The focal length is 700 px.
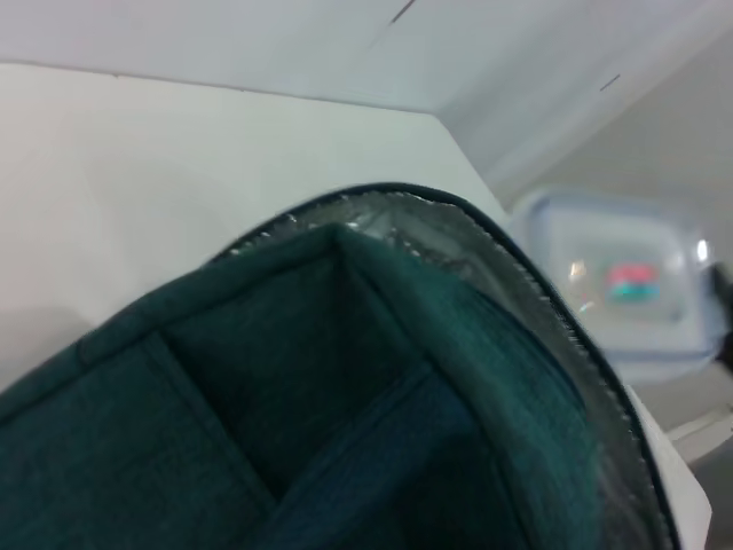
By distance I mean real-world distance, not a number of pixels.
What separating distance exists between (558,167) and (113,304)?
4.474 feet

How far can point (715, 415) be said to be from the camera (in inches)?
65.08

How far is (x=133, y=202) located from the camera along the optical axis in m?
0.445

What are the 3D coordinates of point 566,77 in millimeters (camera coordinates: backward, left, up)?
(-1059, -312, 303)

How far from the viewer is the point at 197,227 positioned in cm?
47.5

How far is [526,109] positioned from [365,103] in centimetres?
42.6

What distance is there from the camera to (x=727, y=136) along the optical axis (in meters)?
1.436

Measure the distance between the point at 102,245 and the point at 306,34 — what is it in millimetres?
273

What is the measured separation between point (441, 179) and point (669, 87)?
2.814 ft

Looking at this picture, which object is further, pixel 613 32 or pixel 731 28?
pixel 731 28

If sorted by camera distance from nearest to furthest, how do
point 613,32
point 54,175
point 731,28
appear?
point 54,175 → point 613,32 → point 731,28

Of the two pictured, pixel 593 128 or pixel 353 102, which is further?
pixel 593 128

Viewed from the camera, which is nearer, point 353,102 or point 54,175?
point 54,175

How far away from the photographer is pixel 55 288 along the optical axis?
36.8cm

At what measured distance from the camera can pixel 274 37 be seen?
1.838 ft

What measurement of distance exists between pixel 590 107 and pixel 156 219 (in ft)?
3.477

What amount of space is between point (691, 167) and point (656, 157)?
7.1cm

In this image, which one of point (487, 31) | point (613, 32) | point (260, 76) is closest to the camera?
point (260, 76)

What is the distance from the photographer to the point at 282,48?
1.904 feet

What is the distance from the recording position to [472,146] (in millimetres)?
1128

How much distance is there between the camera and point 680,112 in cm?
145.6

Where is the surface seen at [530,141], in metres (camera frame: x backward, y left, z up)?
(-1.294, -0.317, 0.253)

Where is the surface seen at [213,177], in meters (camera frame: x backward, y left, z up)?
(-0.519, 0.108, 0.075)
